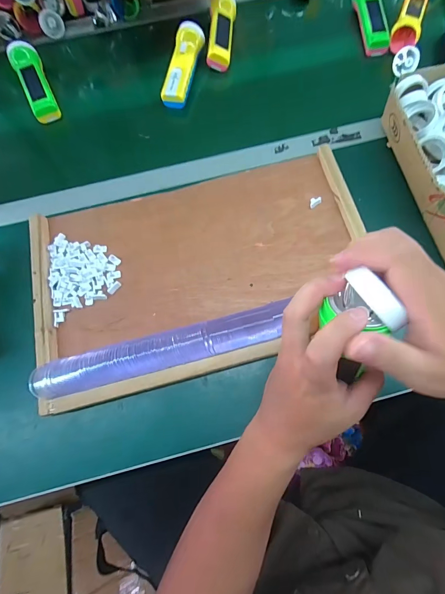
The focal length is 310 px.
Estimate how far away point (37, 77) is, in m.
0.557
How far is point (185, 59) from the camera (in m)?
0.559
